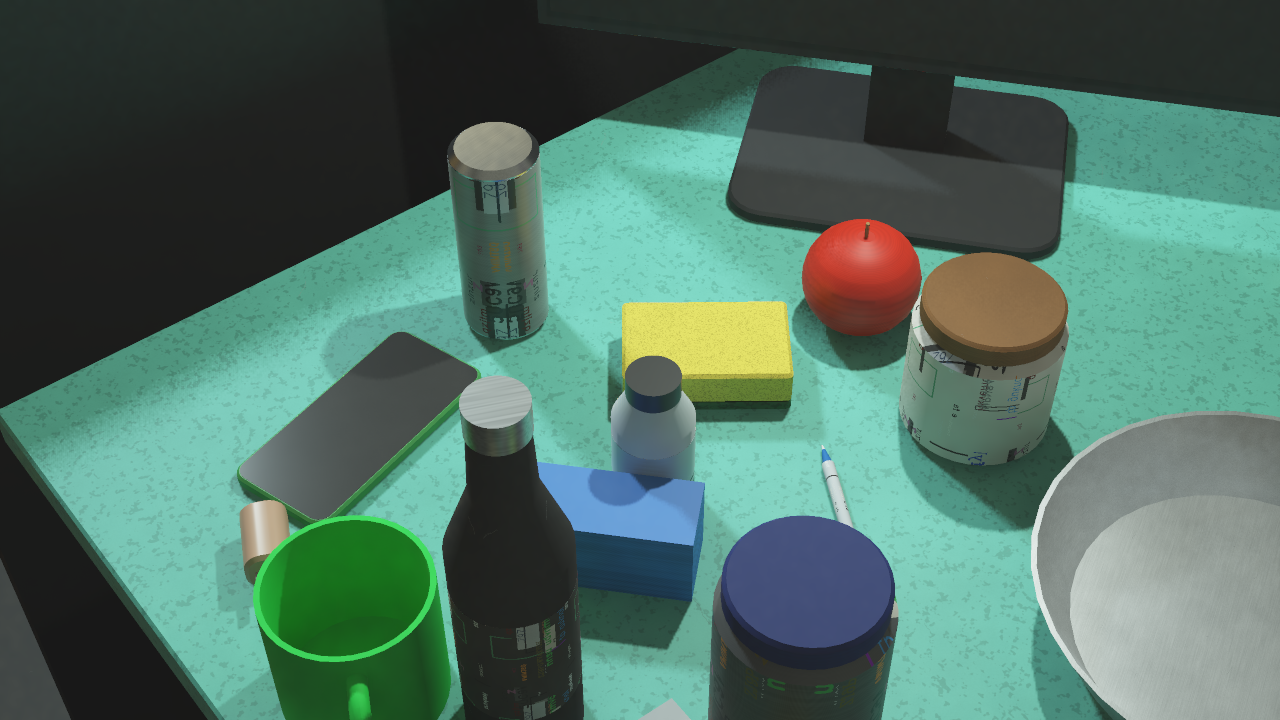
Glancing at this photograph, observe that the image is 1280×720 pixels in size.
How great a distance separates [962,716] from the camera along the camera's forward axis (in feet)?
2.824

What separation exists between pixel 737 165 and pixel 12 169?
47.1 cm

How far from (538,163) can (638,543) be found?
234 millimetres

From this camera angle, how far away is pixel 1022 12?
106.5 centimetres

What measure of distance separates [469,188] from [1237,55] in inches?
19.02

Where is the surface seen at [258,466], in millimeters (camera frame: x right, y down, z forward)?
(-218, 61, 970)

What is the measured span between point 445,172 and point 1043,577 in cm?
63.9

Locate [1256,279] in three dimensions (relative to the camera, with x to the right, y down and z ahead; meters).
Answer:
(0.395, -0.052, 1.089)

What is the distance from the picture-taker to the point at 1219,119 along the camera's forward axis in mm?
1206

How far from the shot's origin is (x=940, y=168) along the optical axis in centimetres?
115.3

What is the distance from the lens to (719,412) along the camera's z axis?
1.009 m

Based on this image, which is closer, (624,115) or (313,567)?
(313,567)

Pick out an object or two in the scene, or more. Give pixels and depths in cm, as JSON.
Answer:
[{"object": "jar", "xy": [984, 358], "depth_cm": 91.6}, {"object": "monitor", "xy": [907, 123], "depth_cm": 115.6}]

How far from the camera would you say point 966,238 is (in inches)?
43.42

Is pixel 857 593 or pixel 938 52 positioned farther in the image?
pixel 938 52

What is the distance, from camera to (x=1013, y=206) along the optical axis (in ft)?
3.691

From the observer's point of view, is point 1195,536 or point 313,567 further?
point 1195,536

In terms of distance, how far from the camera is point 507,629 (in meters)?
0.761
